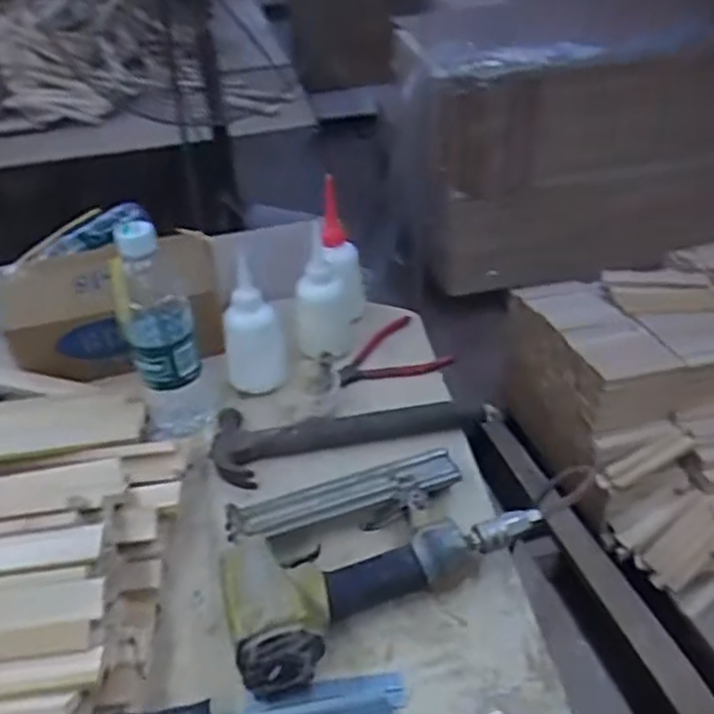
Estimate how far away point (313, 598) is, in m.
0.569
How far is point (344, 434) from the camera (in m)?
0.720
